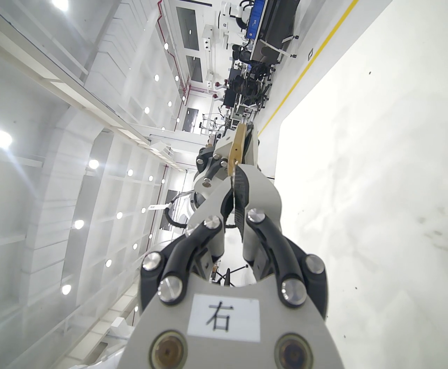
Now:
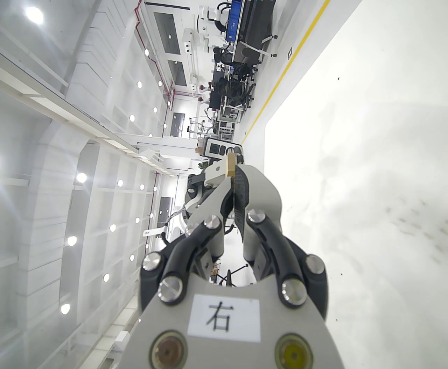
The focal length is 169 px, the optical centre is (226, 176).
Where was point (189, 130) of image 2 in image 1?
[201, 126]
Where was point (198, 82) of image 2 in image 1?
[214, 80]
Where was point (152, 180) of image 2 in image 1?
[160, 172]
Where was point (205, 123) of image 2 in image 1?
[218, 121]
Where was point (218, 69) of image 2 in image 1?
[235, 67]
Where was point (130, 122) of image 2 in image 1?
[144, 114]
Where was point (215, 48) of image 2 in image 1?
[234, 45]
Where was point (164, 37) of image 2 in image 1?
[184, 32]
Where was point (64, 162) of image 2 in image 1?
[78, 147]
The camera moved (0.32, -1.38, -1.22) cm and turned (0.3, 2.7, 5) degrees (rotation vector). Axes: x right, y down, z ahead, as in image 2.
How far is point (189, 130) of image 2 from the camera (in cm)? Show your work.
Same point in image 1: (201, 126)
Lens distortion: small
Corrected for the turn = (201, 126) rotated by (-0.3, -2.7, -5) degrees = (189, 129)
Disparity in y = 129 - 130 = -1 px, too small to triangulate
Depth ≈ 607.5 cm
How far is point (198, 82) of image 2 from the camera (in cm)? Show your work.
Same point in image 1: (214, 80)
Lens distortion: small
Corrected for the turn = (214, 80) rotated by (-0.3, -2.7, -5) degrees = (198, 82)
Disparity in x = 198 - 198 = 0 px, too small to triangulate
Depth ≈ 578.5 cm
